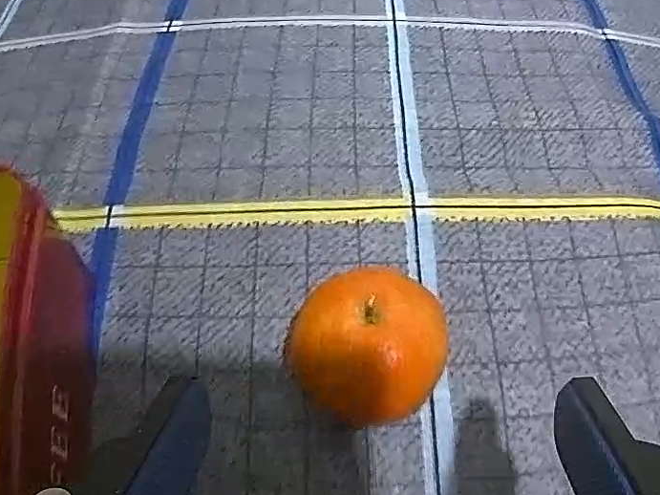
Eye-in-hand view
**Question:** Should a rope on the red tin at (34, 250) be pulled leftwards to centre it in the frame?
[A] no [B] yes
**Answer:** A

**Question:** Would the blue-grey checked cloth at (521, 78) get closer to the centre if the camera's view shifted right?
[A] no [B] yes
**Answer:** B

